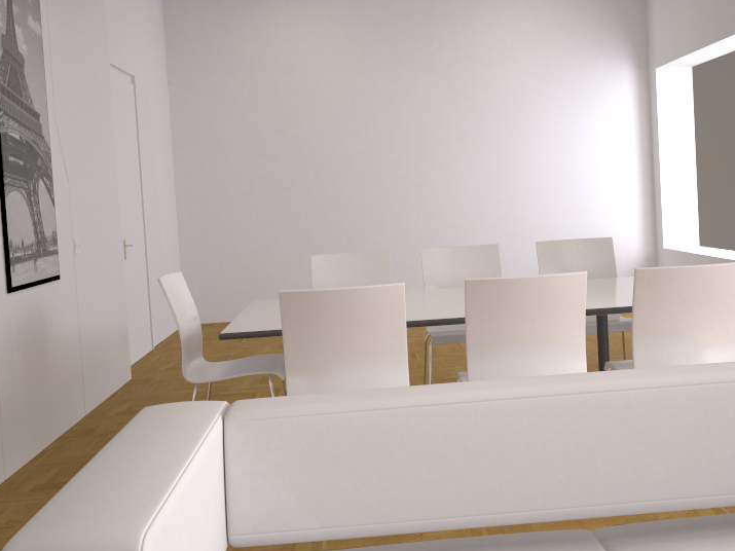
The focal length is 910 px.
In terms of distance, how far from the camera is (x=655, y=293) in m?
3.47

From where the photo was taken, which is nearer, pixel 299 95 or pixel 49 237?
pixel 49 237

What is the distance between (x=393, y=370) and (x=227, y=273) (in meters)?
6.53

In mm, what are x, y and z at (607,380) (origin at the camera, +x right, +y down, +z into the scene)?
(489, 215, 1844)

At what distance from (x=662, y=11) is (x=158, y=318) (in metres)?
5.91

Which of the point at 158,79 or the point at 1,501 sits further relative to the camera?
the point at 158,79

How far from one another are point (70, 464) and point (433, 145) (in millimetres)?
5969

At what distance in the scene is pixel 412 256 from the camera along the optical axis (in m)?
9.87

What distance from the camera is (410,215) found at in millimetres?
9834

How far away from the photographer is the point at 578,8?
31.7 ft

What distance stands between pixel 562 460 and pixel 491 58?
8.40 m

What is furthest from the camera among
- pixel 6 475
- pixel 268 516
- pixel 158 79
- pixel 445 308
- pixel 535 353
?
pixel 158 79

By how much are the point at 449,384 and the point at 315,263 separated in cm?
359

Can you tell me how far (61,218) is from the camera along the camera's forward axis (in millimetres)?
5537

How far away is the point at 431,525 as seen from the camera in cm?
179

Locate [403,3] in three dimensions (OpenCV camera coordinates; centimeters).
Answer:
(38, -291, 963)

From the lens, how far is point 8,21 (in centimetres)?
479

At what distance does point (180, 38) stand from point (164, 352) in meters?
3.51

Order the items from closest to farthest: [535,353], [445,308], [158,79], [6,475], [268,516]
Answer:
1. [268,516]
2. [535,353]
3. [445,308]
4. [6,475]
5. [158,79]

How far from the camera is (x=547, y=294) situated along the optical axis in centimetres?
344

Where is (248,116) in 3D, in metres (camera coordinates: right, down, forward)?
(-1.26, -1.69, 9.73)

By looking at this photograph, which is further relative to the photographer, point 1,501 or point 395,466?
point 1,501

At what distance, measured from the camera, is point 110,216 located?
661cm
